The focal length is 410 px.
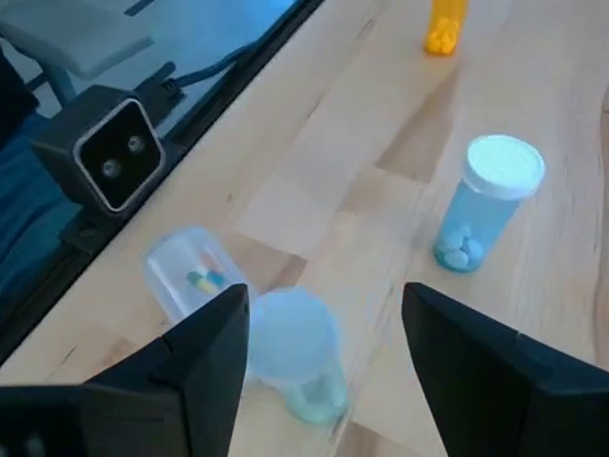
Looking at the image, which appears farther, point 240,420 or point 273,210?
point 273,210

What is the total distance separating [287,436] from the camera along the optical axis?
0.150 meters

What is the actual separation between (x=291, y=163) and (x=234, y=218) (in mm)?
48

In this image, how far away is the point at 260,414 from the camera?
0.506 feet

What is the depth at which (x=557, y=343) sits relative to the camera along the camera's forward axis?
0.169 meters

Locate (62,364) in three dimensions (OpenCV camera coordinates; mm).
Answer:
(-100, 56, 166)

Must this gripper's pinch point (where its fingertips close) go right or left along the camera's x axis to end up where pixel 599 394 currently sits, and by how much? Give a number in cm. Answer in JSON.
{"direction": "right", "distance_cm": 2.6}

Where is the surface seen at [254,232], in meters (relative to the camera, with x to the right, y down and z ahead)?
(-0.025, 0.002, 0.204)

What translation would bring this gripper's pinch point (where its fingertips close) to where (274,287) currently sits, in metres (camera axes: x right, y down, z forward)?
(-0.021, 0.008, 0.076)

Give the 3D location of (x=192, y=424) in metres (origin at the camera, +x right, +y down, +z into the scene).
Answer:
(-0.017, 0.030, 0.062)

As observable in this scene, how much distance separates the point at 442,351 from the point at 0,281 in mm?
439

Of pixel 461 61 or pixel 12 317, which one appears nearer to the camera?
pixel 12 317

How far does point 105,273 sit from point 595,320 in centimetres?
21.8

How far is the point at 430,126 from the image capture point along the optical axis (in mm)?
247

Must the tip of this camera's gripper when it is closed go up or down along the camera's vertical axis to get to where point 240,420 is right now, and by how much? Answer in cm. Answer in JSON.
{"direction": "down", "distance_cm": 5.4}

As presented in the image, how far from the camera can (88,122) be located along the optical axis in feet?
0.568

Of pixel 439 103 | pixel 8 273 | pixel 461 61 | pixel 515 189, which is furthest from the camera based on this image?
pixel 8 273

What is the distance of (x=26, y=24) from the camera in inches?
17.25

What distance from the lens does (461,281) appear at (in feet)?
0.612

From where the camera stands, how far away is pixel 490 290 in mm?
184

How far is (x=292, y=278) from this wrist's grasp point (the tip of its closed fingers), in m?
0.080

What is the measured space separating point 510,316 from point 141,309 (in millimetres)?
160

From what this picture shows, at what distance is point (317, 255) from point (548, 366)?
13.6cm

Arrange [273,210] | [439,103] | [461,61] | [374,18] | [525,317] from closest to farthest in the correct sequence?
[525,317], [273,210], [439,103], [461,61], [374,18]

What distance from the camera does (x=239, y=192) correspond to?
219mm

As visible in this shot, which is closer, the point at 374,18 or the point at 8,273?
the point at 374,18

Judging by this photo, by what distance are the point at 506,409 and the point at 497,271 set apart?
0.138 metres
